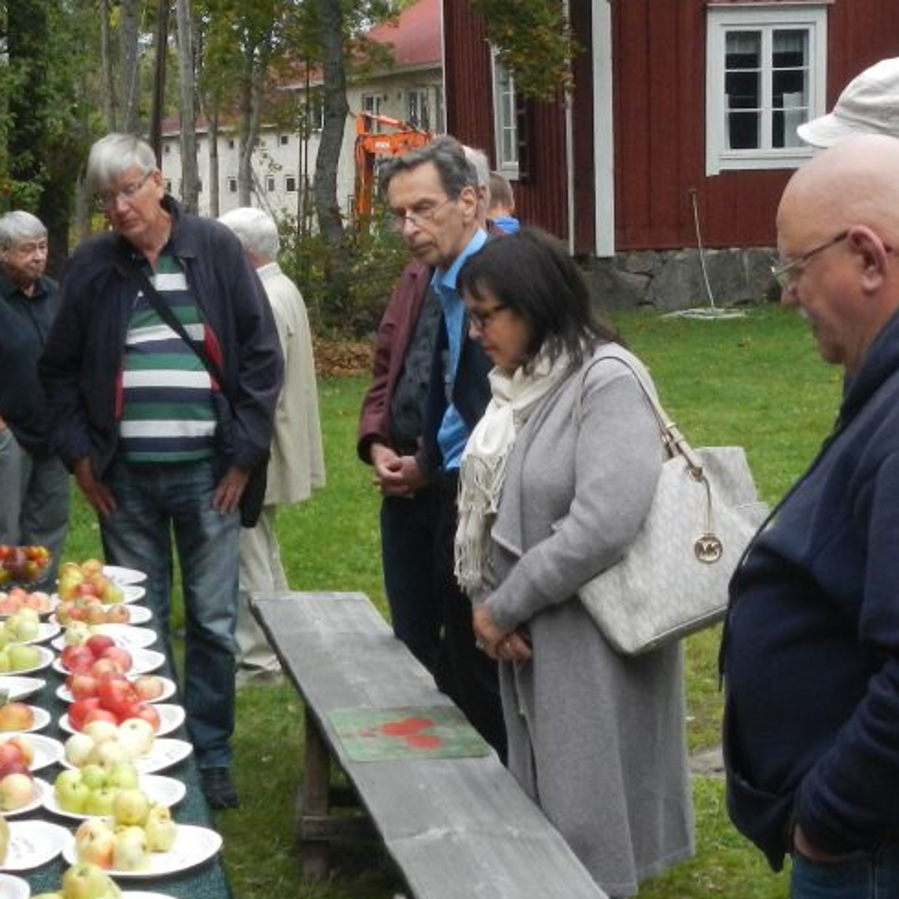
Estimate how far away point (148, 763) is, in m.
3.911
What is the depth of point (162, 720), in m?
4.180
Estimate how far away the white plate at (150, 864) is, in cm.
332.0
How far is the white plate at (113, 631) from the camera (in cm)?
502.0
